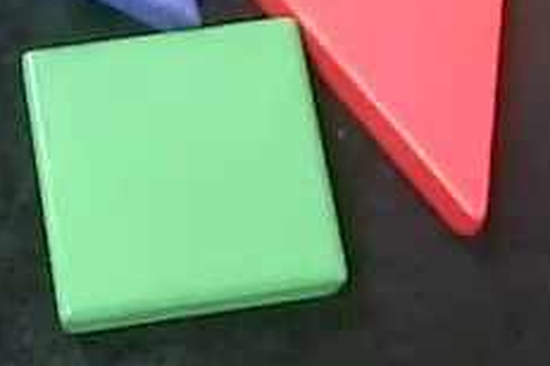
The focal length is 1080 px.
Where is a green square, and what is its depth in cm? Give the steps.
Position in the image: (186, 193)
Endpoints: (41, 194), (321, 154)
Apparent size = sqrt((321 - 41)**2 + (194 - 154)**2) = 283 px
Physical size ~ 3.5 cm
Distance = focal length * physical size / apparent size = 1080 * 3.5 / 283 = 13.4 cm
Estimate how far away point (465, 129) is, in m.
0.14
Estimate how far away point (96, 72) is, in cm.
13.4
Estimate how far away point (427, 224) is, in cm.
14.1
